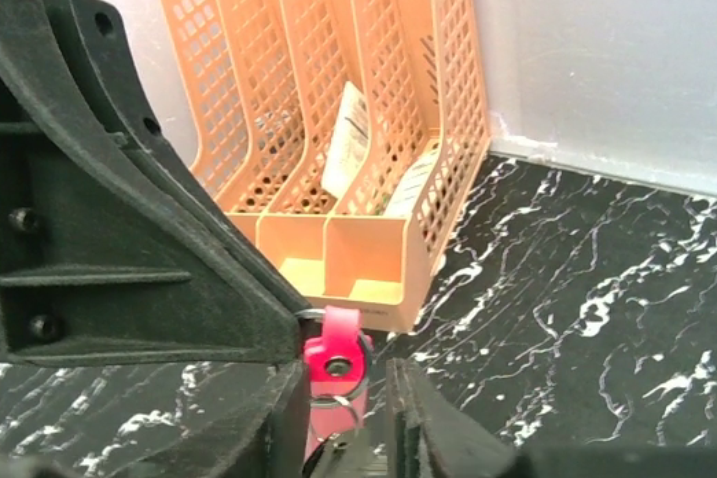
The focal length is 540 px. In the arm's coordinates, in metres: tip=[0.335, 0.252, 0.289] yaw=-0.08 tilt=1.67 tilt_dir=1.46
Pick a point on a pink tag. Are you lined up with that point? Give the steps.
Pink tag: pixel (334, 353)
Going straight down, the gripper lands at: (346, 368)
Error right in the image ≈ -0.002 m
Error up in the image ≈ 0.003 m
Image right, in the arm's axes = (cos(yaw), sin(yaw)) = (cos(-0.08), sin(-0.08)) = (0.997, -0.080)
Image up, in the arm's axes = (-sin(yaw), cos(yaw)) = (0.080, 0.997)
Move = error right × image right + error up × image up = -0.002 × (0.997, -0.080) + 0.003 × (0.080, 0.997) = (-0.002, 0.003) m
Target = tip + move = (0.335, 0.252) + (-0.002, 0.003) = (0.333, 0.255) m
Length of the move = √((-0.002)² + 0.003²) = 0.004 m
Lined up (within 0.02 m)? 0.004 < 0.02, so yes
